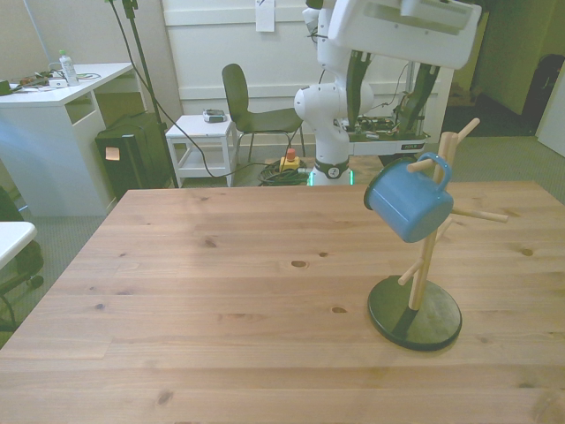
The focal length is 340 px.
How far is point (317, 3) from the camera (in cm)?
83.6
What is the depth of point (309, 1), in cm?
83.1
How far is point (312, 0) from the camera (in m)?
0.825
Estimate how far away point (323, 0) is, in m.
0.825
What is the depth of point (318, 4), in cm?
83.9
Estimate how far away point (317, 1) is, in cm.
82.6
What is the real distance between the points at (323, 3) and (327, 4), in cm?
1.2
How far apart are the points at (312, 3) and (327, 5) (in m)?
0.039
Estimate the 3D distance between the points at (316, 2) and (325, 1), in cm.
2.1
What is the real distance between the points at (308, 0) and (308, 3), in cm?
1.4
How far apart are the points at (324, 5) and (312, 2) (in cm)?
3.6
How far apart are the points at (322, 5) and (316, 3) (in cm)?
2.2
